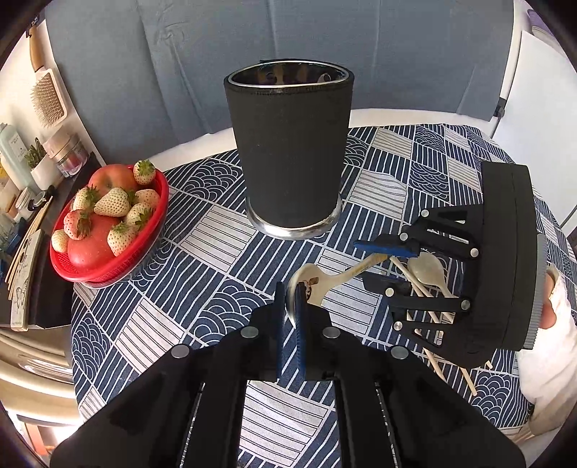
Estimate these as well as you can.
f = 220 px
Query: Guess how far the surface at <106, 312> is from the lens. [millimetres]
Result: 192 mm.
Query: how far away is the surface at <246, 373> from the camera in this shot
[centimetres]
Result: 6.6 cm.
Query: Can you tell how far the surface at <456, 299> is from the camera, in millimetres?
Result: 116 mm.
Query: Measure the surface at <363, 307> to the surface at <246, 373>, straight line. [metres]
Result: 0.156 m.
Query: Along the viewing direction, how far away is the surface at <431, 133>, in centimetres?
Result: 36.5 cm.
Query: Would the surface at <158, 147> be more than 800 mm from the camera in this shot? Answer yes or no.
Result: No.
